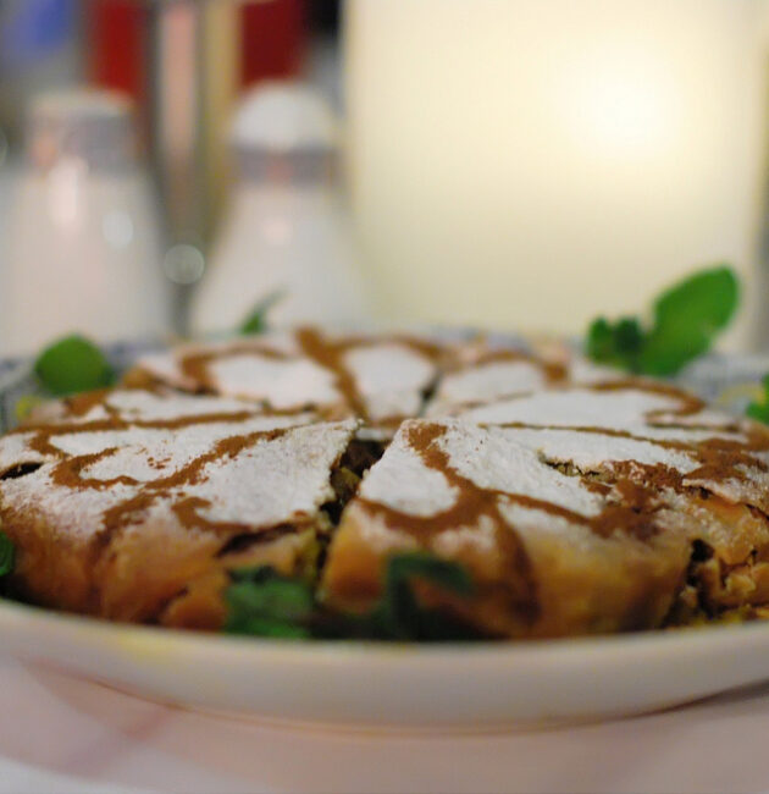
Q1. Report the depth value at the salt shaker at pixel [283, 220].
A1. about 17.0 inches

